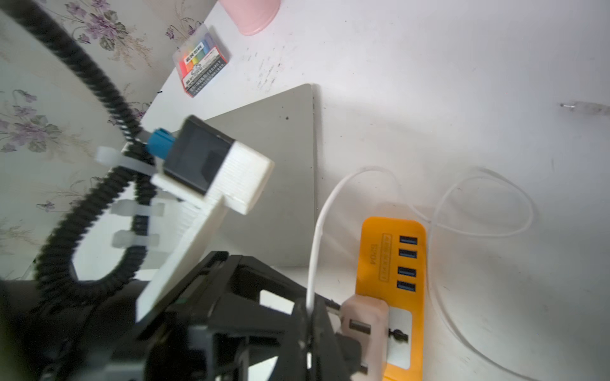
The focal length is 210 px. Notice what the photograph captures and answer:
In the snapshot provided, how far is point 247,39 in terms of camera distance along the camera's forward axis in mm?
400

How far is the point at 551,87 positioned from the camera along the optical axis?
190mm

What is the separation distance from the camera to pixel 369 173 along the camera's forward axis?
0.756 ft

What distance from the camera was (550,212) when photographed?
0.548 feet

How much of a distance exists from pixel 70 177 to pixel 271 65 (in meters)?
0.49

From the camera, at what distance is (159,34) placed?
0.49m

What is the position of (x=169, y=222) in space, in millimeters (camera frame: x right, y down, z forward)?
(-75, 17, 118)

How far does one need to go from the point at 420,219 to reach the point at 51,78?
0.65 meters

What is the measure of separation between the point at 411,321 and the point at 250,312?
0.346 feet

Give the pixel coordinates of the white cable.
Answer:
(313, 250)

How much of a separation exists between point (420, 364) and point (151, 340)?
155 millimetres

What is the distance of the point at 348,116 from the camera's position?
0.26 metres

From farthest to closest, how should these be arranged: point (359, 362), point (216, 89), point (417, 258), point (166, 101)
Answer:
point (166, 101), point (216, 89), point (417, 258), point (359, 362)

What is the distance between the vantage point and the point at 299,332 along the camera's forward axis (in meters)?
0.07

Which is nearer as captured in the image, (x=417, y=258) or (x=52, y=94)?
(x=417, y=258)

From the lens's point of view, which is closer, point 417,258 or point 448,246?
point 417,258

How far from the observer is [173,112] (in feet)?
1.40

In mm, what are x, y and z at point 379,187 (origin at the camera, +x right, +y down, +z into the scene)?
(78, -2, 222)
